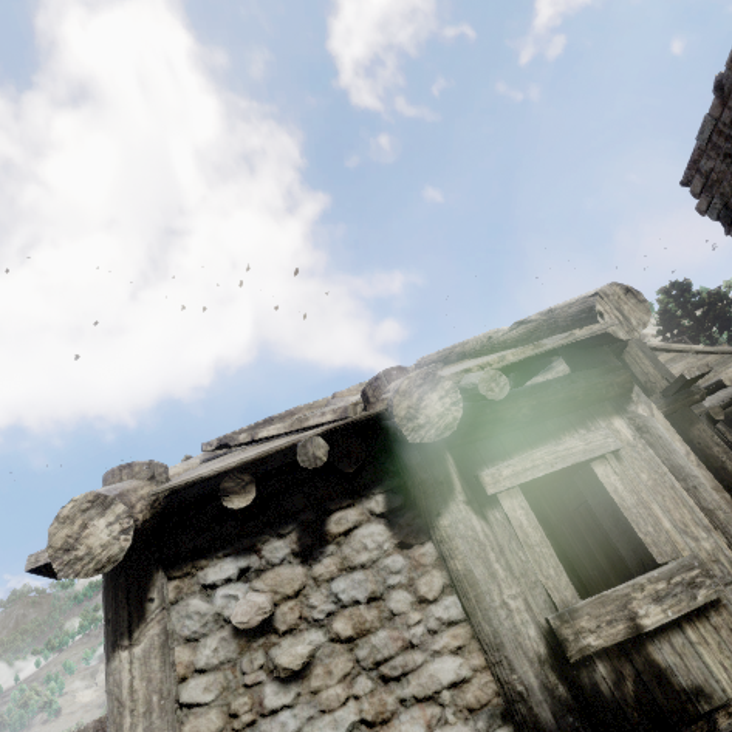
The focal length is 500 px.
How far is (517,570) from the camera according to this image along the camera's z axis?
13.2ft

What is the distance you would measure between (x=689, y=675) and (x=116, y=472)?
473cm

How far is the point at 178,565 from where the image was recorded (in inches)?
157

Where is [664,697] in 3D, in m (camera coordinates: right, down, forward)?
(2.11, 2.34, 3.51)

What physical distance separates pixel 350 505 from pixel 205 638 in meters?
1.46

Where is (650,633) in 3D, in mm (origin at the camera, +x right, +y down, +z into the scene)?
(2148, 2021, 3742)

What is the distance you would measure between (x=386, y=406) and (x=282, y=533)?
53.6 inches

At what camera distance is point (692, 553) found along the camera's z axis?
399 centimetres

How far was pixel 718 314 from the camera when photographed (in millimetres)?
53487

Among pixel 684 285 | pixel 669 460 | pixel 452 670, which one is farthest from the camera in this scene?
pixel 684 285

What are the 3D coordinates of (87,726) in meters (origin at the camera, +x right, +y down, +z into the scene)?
(-10.96, 14.22, 19.54)

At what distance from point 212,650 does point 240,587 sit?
453 millimetres

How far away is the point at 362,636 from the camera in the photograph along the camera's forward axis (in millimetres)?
3666

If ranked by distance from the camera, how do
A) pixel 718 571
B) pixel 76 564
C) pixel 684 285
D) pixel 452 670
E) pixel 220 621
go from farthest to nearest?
pixel 684 285 → pixel 718 571 → pixel 220 621 → pixel 452 670 → pixel 76 564

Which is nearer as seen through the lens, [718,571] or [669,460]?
[718,571]

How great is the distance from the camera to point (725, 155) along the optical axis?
41.2ft

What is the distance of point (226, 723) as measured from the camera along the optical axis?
3.37m

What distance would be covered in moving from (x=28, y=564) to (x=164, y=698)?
5.05 ft

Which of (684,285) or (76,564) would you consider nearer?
(76,564)

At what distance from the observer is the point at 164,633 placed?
11.9ft

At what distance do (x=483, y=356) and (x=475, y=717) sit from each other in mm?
4538

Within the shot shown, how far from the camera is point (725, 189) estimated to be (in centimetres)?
1306

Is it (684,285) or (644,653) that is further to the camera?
(684,285)
